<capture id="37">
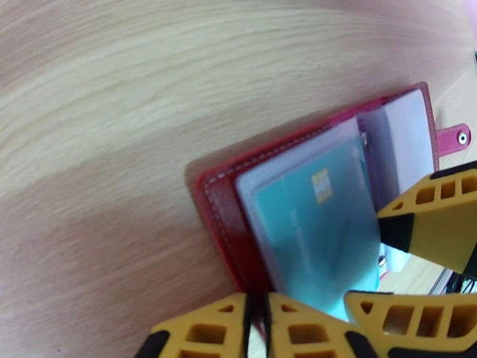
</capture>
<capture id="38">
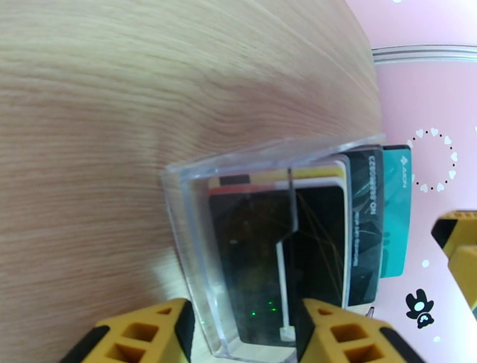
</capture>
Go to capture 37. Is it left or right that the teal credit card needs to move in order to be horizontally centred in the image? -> left
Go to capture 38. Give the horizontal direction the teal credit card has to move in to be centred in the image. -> left
